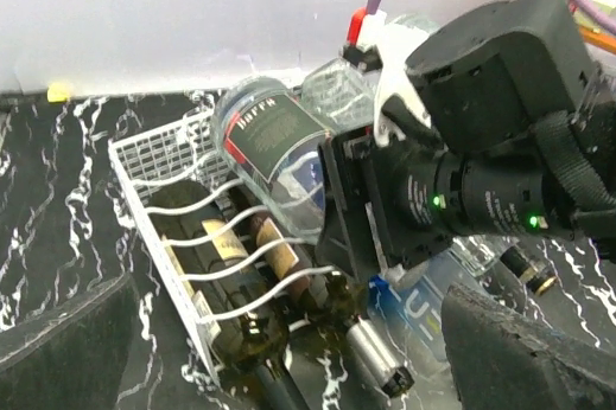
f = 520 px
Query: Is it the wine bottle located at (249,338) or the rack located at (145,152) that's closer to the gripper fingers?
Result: The wine bottle
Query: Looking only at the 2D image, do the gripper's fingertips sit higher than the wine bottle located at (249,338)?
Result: Yes
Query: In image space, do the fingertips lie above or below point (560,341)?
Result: Above
